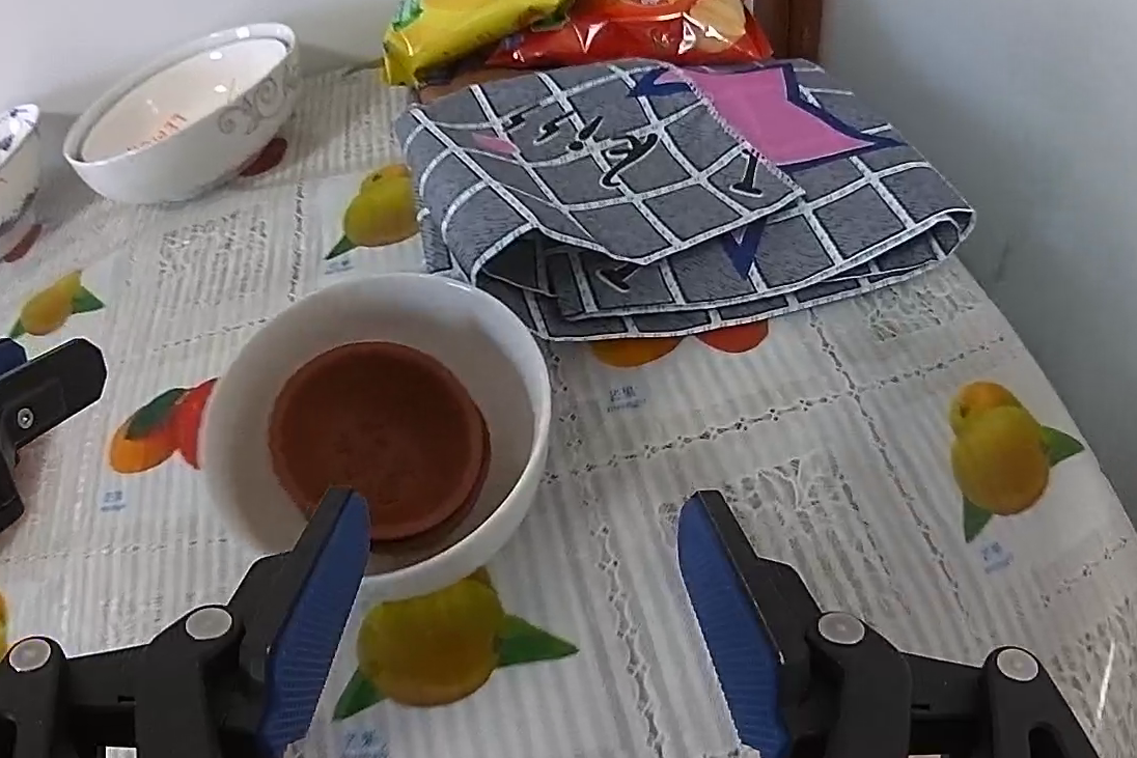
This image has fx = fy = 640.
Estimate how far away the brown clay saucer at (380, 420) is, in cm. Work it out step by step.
Physical span ≈ 7.4 cm
Edges: (278, 396), (483, 481)
Span in pixels = √((483 - 278)² + (481 - 396)²) = 222 px
Distance = focal length × physical span / span in pixels = 640 × 7.4 / 222 = 21.3 cm
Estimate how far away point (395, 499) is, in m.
0.203
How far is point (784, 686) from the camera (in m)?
0.066
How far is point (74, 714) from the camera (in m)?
0.056
